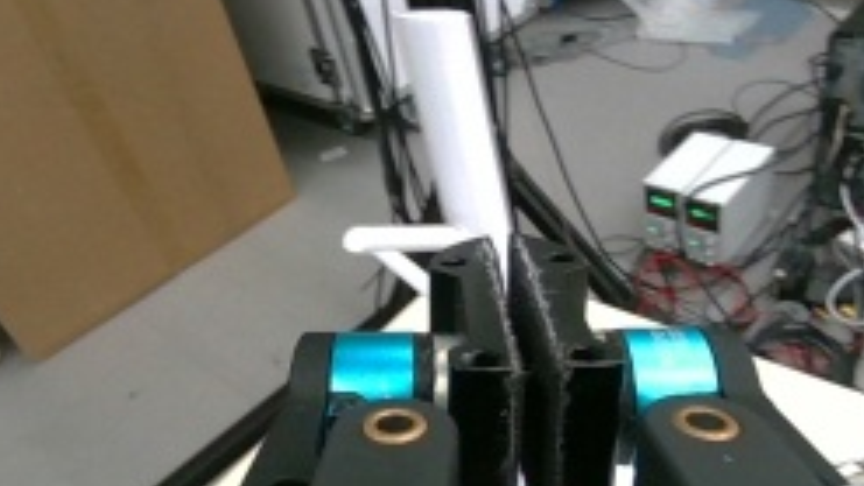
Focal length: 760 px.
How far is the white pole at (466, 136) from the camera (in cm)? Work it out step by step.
Real size ≈ 2.0 cm
Opposite edges: (423, 145), (491, 132)
Apparent size = √((491 − 423)² + (145 − 132)²) = 69 px
Distance from the camera = focal length × real size / apparent size = 760 × 2.0 / 69 = 22.0 cm
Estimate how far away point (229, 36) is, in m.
1.666
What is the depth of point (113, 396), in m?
1.506
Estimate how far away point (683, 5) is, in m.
2.296
